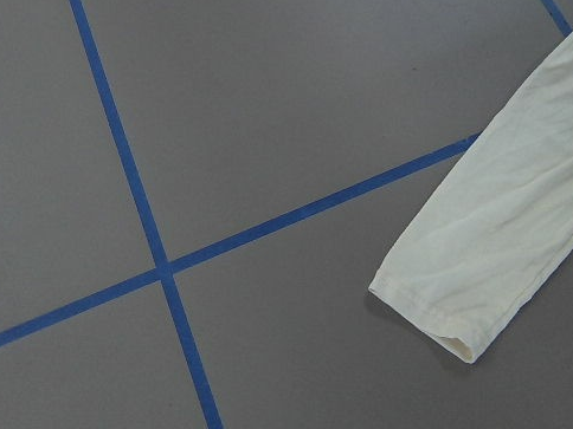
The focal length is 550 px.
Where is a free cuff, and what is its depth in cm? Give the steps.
Location: (422, 318)
Endpoints: (375, 277), (481, 353)
Span in pixels = sqrt((481 - 375)^2 + (353 - 277)^2) = 130 px
True span ≈ 9.1 cm
Depth = focal length * true span / span in pixels = 550 * 9.1 / 130 = 38.5 cm
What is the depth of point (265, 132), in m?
0.47
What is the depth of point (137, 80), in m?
0.48
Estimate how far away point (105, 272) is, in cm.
42.7
